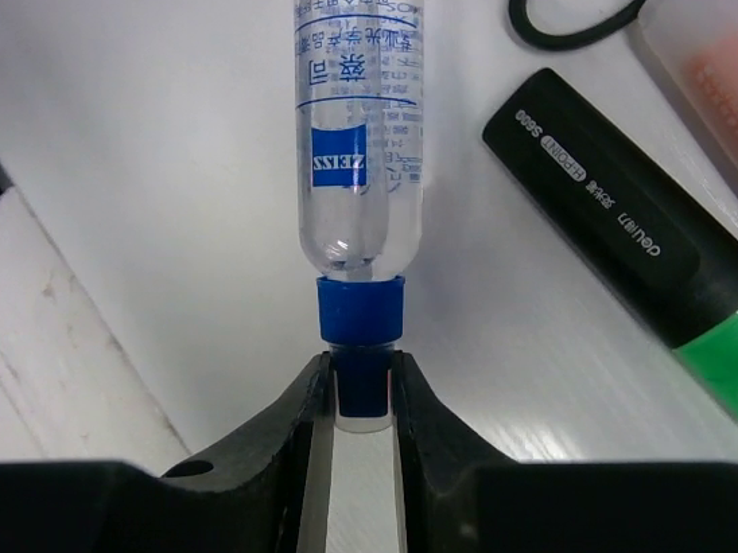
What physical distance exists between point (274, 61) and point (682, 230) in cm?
13.0

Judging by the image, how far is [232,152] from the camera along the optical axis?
187mm

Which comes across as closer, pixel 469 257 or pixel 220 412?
pixel 469 257

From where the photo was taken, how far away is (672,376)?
0.447 feet

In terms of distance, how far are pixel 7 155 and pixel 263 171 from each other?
141 millimetres

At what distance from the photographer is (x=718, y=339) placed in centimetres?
11.7

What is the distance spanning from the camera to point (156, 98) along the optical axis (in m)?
0.20

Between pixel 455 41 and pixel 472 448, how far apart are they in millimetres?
112

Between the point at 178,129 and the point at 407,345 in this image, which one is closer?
the point at 407,345

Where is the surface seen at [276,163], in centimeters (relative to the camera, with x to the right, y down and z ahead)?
(-3.1, -3.8, 18.0)

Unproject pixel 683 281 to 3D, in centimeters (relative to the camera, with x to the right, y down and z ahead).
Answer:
(7.2, 0.1, 11.8)

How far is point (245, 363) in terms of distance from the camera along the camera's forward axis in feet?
0.66

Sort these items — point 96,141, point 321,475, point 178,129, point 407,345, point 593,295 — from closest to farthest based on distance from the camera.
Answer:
point 321,475 < point 593,295 < point 407,345 < point 178,129 < point 96,141

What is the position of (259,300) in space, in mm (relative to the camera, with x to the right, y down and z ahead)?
(-39, 9, 193)

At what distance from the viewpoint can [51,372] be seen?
255 mm

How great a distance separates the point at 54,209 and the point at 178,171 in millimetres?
76

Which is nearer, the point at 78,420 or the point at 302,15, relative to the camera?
the point at 302,15

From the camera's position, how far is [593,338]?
144mm

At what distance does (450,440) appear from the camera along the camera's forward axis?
8.4 centimetres

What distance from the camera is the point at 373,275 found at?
0.419 feet

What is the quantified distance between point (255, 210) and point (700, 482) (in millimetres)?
171

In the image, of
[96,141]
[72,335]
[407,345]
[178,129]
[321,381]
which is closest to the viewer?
[321,381]

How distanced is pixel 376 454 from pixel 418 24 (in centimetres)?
13.3
